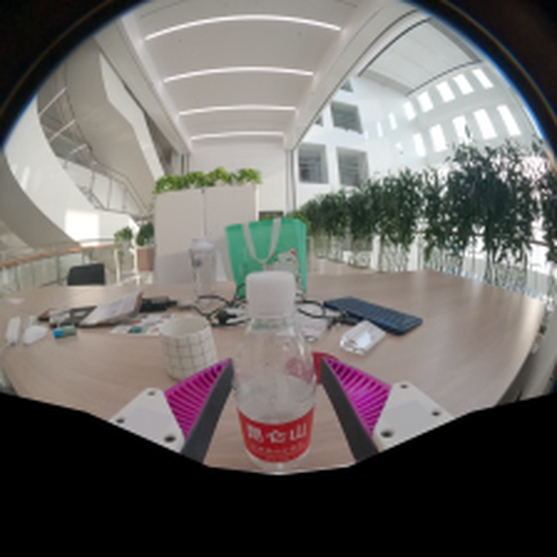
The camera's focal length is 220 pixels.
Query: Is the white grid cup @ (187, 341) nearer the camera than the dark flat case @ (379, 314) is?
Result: Yep
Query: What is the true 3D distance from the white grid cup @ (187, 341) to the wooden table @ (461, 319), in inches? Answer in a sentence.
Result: From the white grid cup @ (187, 341) to the wooden table @ (461, 319) it is 24.3 in.
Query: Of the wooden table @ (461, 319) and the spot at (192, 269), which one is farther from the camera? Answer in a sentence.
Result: In this photo, of the spot at (192, 269) and the wooden table @ (461, 319), the more distant one is the spot at (192, 269).
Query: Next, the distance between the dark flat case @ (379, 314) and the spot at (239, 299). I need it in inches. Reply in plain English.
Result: Straight-line distance, the dark flat case @ (379, 314) to the spot at (239, 299): 15.7 in.
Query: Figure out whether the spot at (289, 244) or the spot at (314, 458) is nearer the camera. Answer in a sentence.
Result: When the spot at (314, 458) and the spot at (289, 244) are compared by distance to the camera, the closer is the spot at (314, 458).
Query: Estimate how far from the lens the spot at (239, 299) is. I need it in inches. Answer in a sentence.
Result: The spot at (239, 299) has a depth from the camera of 25.6 in.
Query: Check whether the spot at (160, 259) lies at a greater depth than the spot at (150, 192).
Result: Nope
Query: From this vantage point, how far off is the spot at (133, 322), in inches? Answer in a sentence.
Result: The camera is separated from the spot at (133, 322) by 18.7 in.
